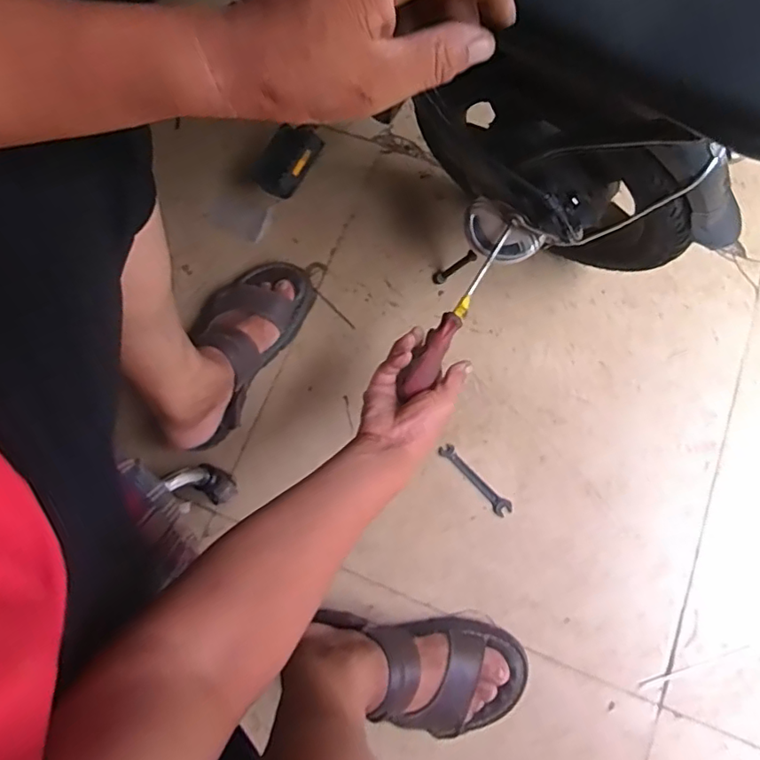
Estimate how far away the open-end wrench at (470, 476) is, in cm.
73.0
